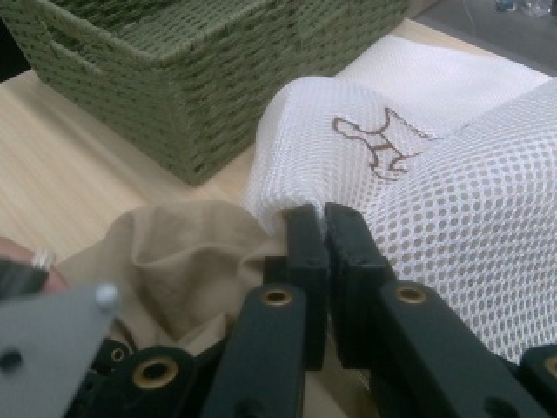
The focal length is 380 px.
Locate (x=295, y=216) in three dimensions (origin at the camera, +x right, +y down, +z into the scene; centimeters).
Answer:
(0.5, 0.2, 10.5)

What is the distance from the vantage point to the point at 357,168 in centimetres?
16.7

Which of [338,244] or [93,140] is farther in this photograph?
[93,140]

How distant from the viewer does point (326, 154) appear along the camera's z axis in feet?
0.538

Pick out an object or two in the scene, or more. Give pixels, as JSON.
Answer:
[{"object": "beige cloth", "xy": [178, 262]}, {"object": "mesh bag", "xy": [509, 201]}]

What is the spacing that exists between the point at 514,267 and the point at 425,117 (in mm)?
259

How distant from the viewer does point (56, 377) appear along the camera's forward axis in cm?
8.8

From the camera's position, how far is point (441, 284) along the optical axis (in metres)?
0.121

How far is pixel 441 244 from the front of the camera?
0.119m

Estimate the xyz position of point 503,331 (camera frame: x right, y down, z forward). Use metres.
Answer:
(0.080, 0.044, 0.132)

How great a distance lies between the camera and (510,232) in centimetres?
12.8

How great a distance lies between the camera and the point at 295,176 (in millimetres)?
139

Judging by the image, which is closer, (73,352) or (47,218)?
(73,352)

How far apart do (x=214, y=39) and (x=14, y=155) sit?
22.3cm

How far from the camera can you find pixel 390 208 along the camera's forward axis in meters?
0.133

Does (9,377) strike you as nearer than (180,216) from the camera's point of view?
Yes

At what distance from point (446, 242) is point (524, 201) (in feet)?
0.111

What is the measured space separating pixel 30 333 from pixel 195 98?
0.713ft
